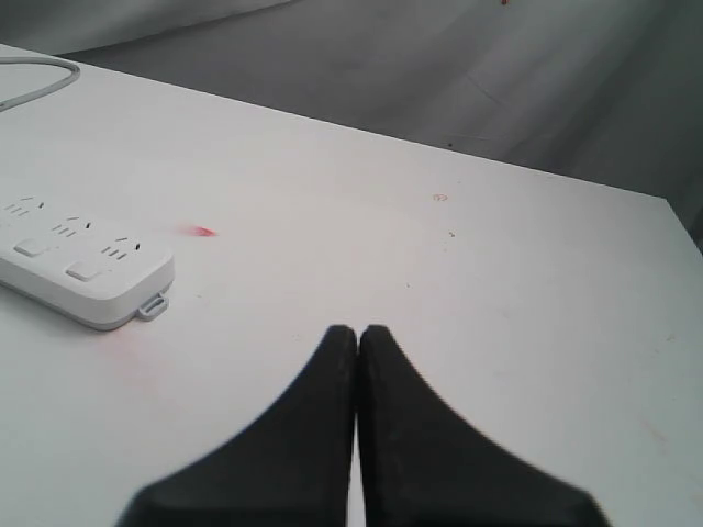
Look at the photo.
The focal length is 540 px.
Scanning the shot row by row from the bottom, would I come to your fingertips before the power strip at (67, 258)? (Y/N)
Y.
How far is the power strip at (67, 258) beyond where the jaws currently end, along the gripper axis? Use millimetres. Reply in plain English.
For the fingertips to be even with the power strip at (67, 258), the arm must advance 221 mm.
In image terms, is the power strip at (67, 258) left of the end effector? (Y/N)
Y
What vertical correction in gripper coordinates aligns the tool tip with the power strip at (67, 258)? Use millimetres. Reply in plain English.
The TCP, moving up or down in gripper coordinates to center on the power strip at (67, 258), needs to go 57 mm down.
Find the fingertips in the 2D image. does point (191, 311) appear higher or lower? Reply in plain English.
In the 2D image, point (191, 311) appears higher than the fingertips.
